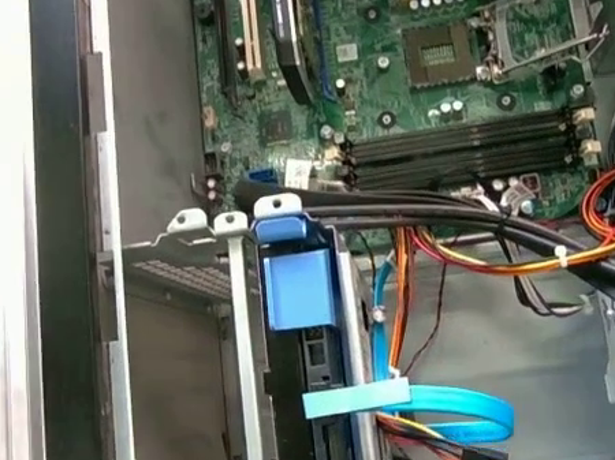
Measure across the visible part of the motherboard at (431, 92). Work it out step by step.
Real size ~ 25.0 cm
Edge pixels: (201, 92), (591, 92)
Size in pixels = 591 - 201 = 390 px
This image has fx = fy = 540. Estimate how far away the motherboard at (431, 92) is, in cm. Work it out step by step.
Depth = focal length * real size / size in pixels = 540 * 25.0 / 390 = 34.6 cm
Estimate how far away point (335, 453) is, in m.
0.19
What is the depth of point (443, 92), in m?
0.34
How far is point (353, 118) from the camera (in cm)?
34.5
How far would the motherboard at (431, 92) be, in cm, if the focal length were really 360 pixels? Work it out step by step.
Depth = focal length * real size / size in pixels = 360 * 25.0 / 390 = 23.1 cm
